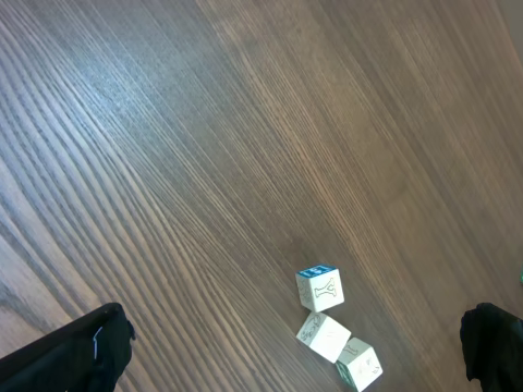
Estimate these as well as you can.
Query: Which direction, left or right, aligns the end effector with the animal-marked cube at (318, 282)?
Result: Right, no doubt.
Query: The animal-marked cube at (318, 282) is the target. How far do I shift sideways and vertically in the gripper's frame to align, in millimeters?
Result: Shift 15 mm right and 124 mm down.
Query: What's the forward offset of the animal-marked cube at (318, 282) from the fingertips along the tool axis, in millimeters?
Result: Roughly 165 mm ahead of the tips.
